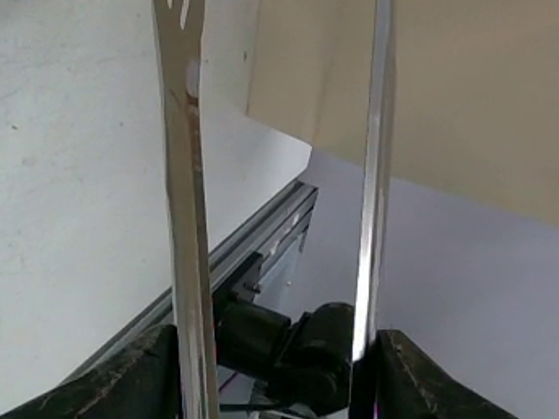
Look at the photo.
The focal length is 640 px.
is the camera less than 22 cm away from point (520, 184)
no
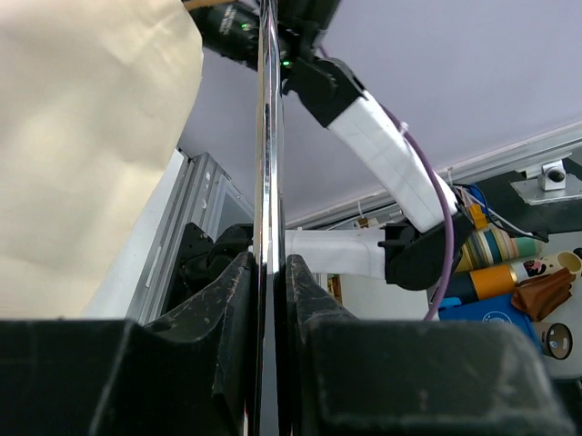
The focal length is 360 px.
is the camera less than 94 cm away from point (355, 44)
yes
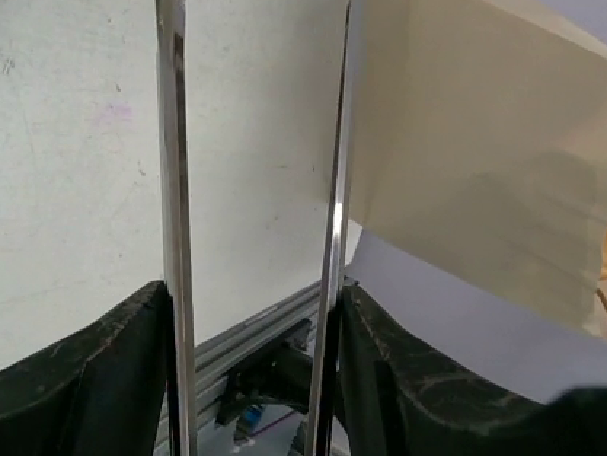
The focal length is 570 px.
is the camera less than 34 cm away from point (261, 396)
no
